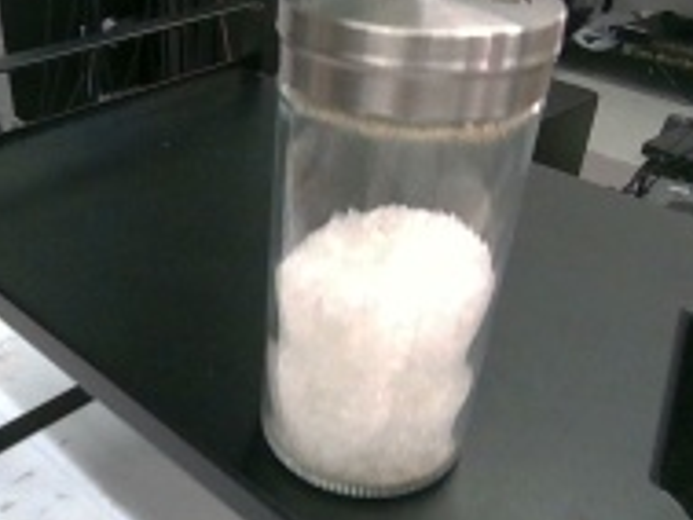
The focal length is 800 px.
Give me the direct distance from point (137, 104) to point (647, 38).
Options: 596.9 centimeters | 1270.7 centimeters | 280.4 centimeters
280.4 centimeters

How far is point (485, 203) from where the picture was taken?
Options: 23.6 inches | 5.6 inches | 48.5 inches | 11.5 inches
5.6 inches

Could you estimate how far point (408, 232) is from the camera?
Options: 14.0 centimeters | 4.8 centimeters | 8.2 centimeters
14.0 centimeters

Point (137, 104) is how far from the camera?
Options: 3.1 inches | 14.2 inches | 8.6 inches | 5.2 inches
14.2 inches

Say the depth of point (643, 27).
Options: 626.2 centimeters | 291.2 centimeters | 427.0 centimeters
291.2 centimeters

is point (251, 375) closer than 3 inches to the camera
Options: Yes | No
No

